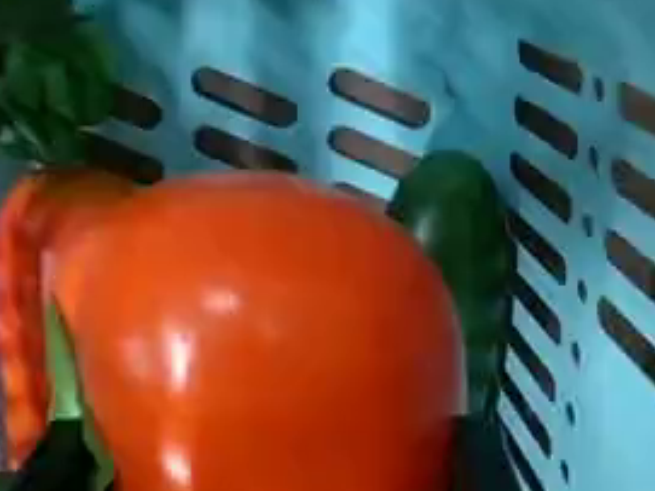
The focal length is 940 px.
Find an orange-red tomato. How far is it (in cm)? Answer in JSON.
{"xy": [264, 332], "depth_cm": 13.5}
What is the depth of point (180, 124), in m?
0.284
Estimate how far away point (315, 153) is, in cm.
29.1
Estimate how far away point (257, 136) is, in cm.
28.8
